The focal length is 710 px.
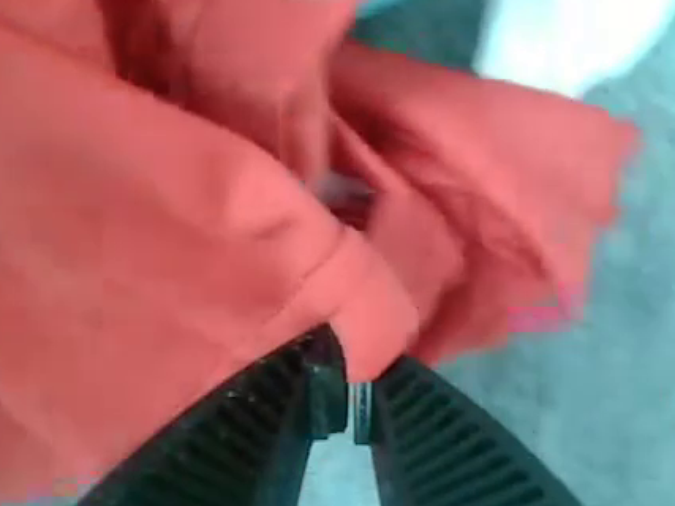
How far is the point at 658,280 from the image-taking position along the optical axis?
0.184 metres

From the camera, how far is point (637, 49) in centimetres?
15.8

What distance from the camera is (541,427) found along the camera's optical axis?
0.196 m

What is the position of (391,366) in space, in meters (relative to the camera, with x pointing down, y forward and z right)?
(0.020, 0.126, 0.010)

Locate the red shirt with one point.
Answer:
[79, 200]

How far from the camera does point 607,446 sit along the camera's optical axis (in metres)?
0.199

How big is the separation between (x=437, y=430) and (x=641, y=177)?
0.104m

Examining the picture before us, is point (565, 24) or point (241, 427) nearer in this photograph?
point (241, 427)

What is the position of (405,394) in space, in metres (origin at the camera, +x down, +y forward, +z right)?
(0.023, 0.116, 0.011)

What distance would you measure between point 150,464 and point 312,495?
0.114 m

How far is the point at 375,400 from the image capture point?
0.389 feet

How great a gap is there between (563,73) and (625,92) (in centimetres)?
2.1

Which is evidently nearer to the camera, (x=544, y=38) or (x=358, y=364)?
(x=358, y=364)

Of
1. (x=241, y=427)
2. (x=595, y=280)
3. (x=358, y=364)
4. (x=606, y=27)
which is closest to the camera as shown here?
(x=241, y=427)

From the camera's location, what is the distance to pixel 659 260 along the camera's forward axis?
183mm

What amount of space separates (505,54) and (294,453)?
102mm

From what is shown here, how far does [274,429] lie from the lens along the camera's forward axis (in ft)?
0.350

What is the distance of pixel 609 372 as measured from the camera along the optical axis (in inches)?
7.56
